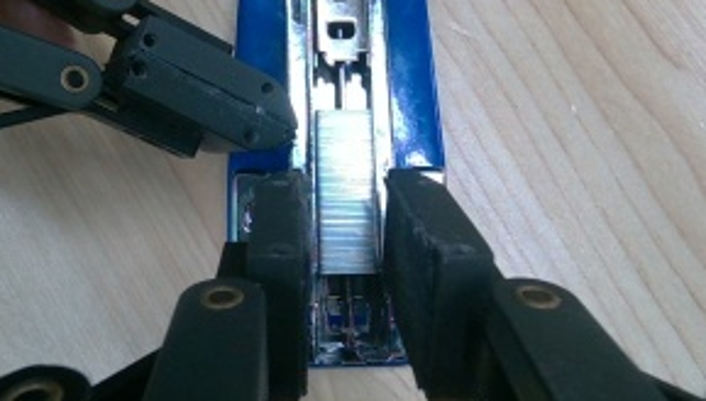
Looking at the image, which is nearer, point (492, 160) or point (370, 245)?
point (370, 245)

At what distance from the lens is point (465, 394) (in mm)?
78

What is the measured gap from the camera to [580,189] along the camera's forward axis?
0.508 ft

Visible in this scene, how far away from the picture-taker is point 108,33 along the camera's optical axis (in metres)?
0.10

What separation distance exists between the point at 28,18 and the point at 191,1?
5.5 cm

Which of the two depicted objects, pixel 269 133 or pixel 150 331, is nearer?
pixel 269 133

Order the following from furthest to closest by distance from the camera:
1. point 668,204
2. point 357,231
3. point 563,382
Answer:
point 668,204 > point 357,231 > point 563,382

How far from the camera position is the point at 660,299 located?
0.15 m

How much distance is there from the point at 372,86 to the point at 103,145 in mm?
81

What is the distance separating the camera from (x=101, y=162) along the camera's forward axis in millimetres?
143

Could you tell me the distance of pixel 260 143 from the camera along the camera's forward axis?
10.9 centimetres

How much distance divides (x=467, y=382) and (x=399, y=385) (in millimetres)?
71

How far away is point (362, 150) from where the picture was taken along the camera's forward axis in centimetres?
10.1

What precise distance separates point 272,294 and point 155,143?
5.6 cm

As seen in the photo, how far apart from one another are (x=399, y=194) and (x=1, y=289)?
117 mm

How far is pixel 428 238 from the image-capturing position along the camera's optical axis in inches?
2.90

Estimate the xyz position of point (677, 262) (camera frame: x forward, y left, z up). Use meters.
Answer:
(0.155, -0.089, -0.017)

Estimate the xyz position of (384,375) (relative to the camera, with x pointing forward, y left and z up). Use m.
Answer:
(0.144, -0.008, -0.047)

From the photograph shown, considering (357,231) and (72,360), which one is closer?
(357,231)

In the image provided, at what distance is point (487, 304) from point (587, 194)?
0.10 metres

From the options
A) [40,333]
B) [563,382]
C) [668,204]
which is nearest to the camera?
[563,382]

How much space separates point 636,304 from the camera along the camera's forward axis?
15.3cm

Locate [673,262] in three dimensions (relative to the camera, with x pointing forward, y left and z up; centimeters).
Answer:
(15.5, -8.8, -1.7)
